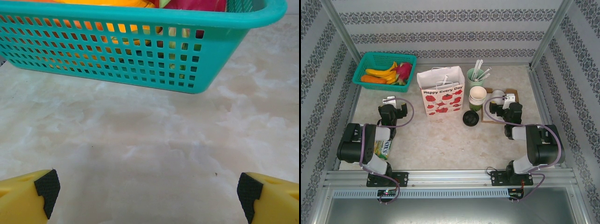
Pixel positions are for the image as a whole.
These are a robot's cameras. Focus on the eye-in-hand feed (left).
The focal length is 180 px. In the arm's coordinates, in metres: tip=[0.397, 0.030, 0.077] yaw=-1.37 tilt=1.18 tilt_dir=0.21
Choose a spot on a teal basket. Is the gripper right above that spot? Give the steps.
Teal basket: at (140, 65)
Going straight down, the gripper lands at: (149, 212)
Gap right in the picture ≈ -0.009 m
Gap up in the picture ≈ 0.128 m
Picture right, in the arm's axes = (cos(yaw), sin(yaw)) = (cos(-1.37), sin(-1.37)) = (0.199, -0.980)
Picture up, in the arm's axes = (-sin(yaw), cos(yaw)) = (0.980, 0.199)
Move = gap right × picture right + gap up × picture up = -0.009 × (0.199, -0.980) + 0.128 × (0.980, 0.199) = (0.124, 0.034) m
Target = tip + move = (0.397, 0.030) + (0.124, 0.034) = (0.521, 0.064) m
Length of the move = √(0.124² + 0.034²) = 0.129 m
Lined up (within 0.02 m)? 0.129 ≥ 0.02, so no
